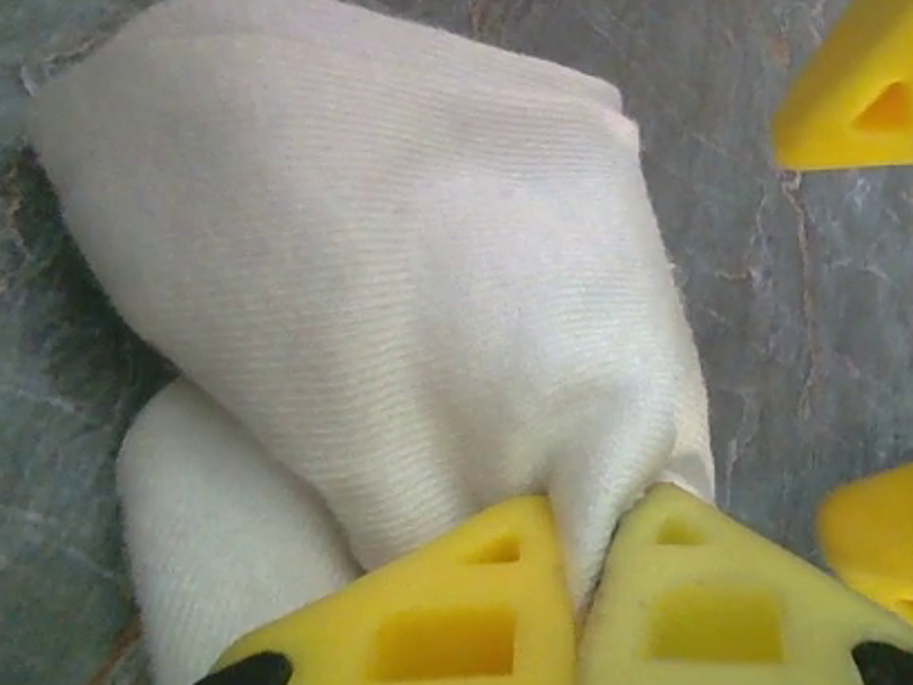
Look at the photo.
### For alignment with the white sock @ column 373, row 264, is a left correction of the hand required? (Y/N)
Y

### In the wrist camera's image, what's the vertical gap between the white sock @ column 373, row 264 and the gripper's pointing direction?
0.030 meters up

### depth from camera for the white sock @ column 373, row 264
Approximately 0.087 meters

